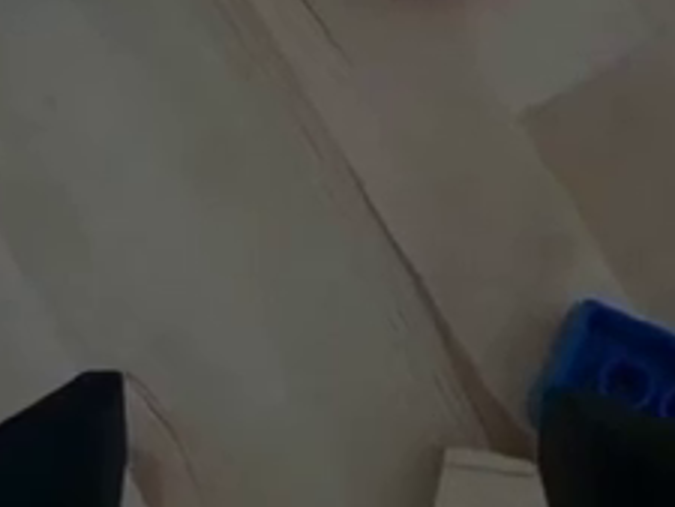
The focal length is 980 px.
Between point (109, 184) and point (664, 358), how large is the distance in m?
0.15

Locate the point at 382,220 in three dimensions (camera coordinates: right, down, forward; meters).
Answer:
(0.012, -0.009, 0.269)

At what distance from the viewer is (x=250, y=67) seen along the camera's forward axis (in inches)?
10.82

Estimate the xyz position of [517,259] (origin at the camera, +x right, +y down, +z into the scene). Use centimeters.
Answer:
(4.8, 0.2, 26.9)

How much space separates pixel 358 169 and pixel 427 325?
4.7 centimetres

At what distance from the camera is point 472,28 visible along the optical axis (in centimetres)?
28.0

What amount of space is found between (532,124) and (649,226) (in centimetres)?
4.2

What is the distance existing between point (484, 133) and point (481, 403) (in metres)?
0.07

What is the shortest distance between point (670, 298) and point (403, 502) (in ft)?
0.29

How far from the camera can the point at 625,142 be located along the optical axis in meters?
0.28

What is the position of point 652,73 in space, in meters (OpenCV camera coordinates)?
(0.088, -0.050, 0.280)

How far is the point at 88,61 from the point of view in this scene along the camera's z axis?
27.3 cm

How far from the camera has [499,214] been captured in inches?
10.65

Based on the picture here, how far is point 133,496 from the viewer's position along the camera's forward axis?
25.3cm

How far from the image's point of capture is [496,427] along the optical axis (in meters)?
0.26

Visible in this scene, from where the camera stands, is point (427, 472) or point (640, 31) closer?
point (427, 472)

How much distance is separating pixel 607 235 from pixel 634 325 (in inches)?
1.38

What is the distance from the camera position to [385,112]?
0.27 meters

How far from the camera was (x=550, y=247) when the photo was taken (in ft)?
0.88
